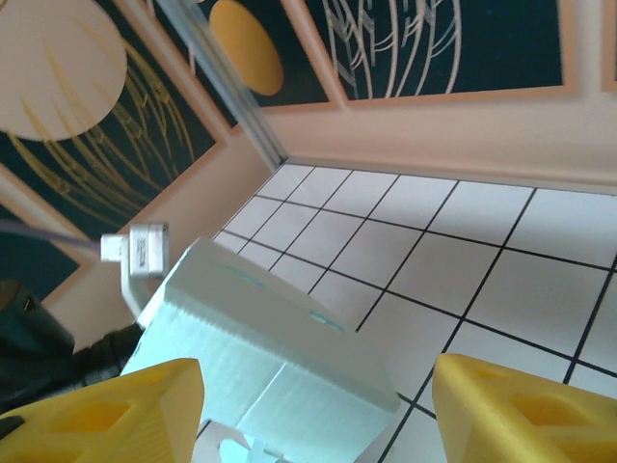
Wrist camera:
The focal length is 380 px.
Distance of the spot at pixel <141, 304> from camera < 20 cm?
no
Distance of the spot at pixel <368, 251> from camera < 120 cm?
yes
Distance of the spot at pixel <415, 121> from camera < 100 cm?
yes
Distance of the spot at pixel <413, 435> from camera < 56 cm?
yes
